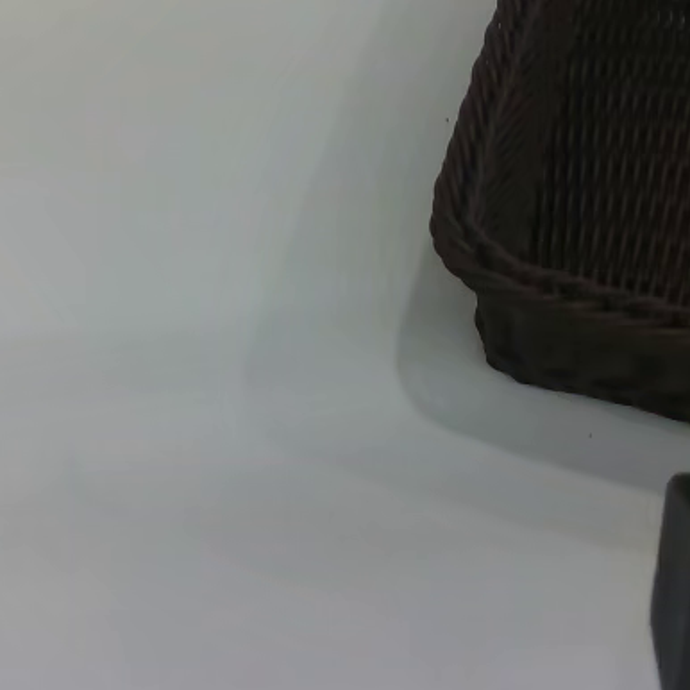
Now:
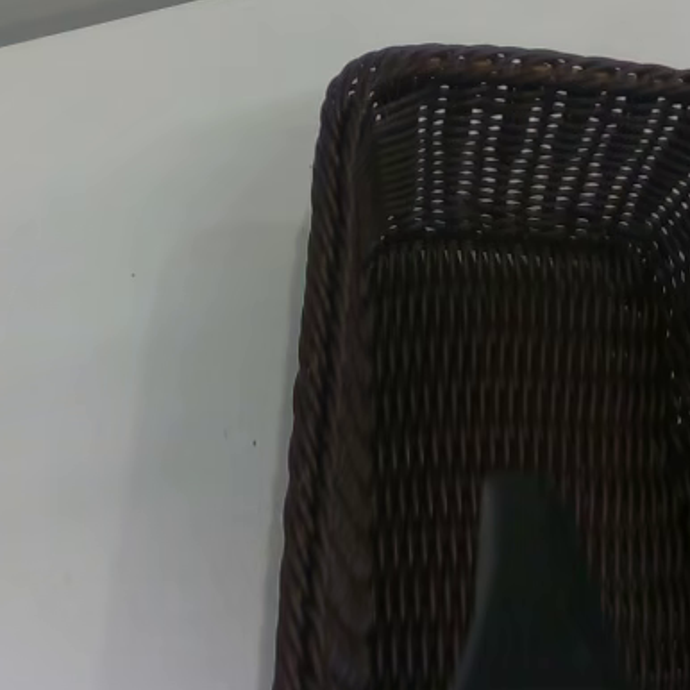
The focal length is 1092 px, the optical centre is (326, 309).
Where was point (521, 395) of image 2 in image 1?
out of view
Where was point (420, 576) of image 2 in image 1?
[575, 219]
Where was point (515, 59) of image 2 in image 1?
out of view
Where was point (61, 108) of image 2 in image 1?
out of view
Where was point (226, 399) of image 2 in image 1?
[431, 79]
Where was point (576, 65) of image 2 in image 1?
out of view
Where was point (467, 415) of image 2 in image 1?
[644, 115]
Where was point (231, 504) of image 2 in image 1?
[420, 152]
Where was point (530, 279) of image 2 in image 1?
out of view
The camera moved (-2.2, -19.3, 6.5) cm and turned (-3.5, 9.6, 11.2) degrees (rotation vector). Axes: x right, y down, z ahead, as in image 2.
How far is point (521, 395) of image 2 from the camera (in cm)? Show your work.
Match in image 1: out of view, so can't triangulate
Estimated depth ≈ 48.3 cm
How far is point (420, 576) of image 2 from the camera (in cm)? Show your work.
Match in image 1: (575, 219)
Lens distortion: small
Without the rotation = (575, 219) rotated by (3.5, -9.6, -11.2) degrees = (362, 126)
Disparity in y = 126 − 576 = -450 px
Pixels from centre = 126 − 309 = -183 px
Depth = (focal length × move down − pixels from centre × move ahead) ÷ disparity = (1092 × (-19.3) − (-183) × 6.5) ÷ (-450) = (-21075.6 − (-1189.5)) ÷ (-450) = -19886.1 ÷ (-450) = 44.2 cm
